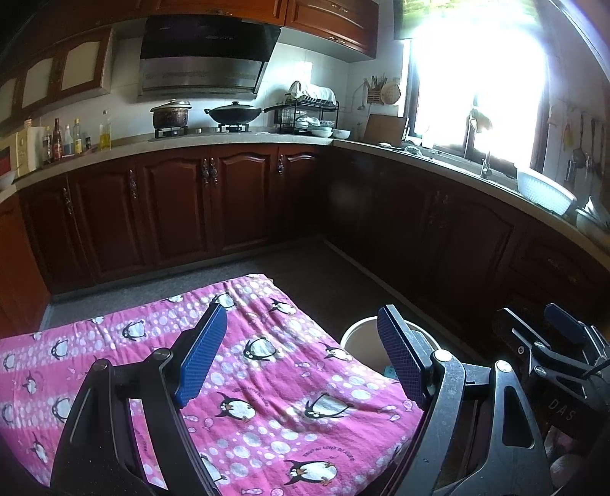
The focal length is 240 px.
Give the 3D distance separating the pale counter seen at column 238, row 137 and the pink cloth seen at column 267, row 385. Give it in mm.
1181 millimeters
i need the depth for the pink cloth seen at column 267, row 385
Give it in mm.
302 millimeters
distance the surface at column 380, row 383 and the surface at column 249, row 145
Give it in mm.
1258 millimeters
